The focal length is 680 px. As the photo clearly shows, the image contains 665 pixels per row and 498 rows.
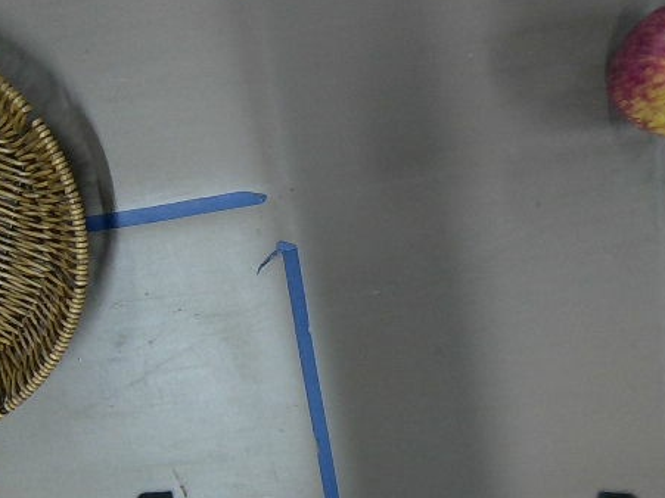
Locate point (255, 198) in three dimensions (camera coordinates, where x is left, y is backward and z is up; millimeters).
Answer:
(48, -424, 31)

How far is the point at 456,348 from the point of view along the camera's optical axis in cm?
44.9

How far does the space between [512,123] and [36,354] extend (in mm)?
323

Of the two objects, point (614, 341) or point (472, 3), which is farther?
point (614, 341)

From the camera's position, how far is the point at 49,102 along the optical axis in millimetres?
407

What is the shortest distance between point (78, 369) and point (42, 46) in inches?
7.87

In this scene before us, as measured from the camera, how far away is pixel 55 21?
39.9 cm

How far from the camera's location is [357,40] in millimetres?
411

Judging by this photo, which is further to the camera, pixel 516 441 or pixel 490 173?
pixel 516 441

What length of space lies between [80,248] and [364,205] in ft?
0.562

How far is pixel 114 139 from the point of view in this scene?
1.354ft

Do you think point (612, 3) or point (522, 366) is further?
point (522, 366)

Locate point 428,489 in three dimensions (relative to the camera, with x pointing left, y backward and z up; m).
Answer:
(-0.066, -0.467, -0.167)

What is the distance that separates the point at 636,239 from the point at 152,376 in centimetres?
32.5

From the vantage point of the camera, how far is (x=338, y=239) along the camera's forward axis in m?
0.432

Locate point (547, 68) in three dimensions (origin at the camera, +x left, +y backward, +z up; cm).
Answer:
(-13.0, -42.1, 10.9)

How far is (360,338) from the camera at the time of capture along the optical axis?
0.444 meters

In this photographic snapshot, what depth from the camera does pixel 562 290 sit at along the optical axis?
0.446 meters

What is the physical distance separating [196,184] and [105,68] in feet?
0.279

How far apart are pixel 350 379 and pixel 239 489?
110 millimetres

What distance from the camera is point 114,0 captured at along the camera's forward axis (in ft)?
1.308
